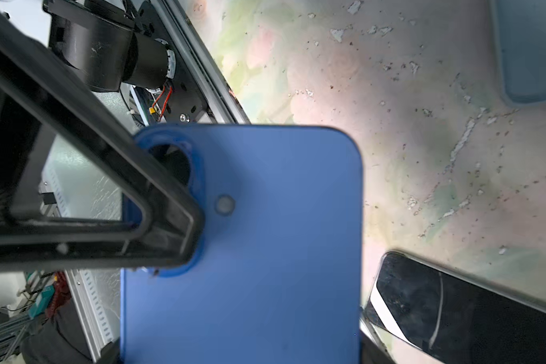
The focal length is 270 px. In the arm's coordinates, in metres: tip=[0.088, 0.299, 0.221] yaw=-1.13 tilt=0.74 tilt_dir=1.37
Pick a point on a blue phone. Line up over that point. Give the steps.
Blue phone: pixel (241, 292)
Spot straight below the gripper: (234, 345)
Offset right in the picture ≈ 0.008 m
Offset up in the picture ≈ 0.023 m
Picture right, in the arm's axes = (cos(yaw), sin(yaw)) = (cos(-1.13), sin(-1.13)) = (0.427, -0.904)
Picture up, in the arm's axes = (-sin(yaw), cos(yaw)) = (0.904, 0.427)
Move = offset right · picture right + offset up · picture up = 0.008 · (0.427, -0.904) + 0.023 · (0.904, 0.427) = (0.024, 0.003) m
Goal = tip + move = (0.088, 0.299) + (0.024, 0.003) = (0.112, 0.302) m
Distance to move = √(0.024² + 0.003²) = 0.024 m
Lined up already (within 0.02 m)? 0.024 ≥ 0.02, so no
